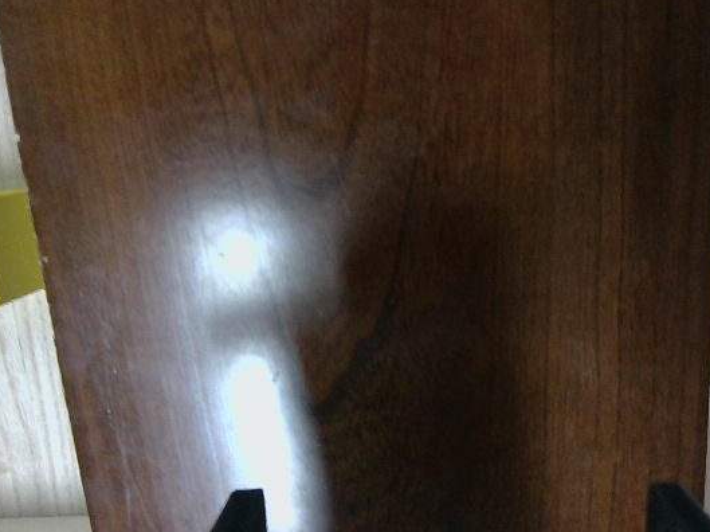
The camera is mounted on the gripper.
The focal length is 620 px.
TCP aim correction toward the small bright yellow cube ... left by 20 cm; up by 5 cm
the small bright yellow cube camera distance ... 28 cm
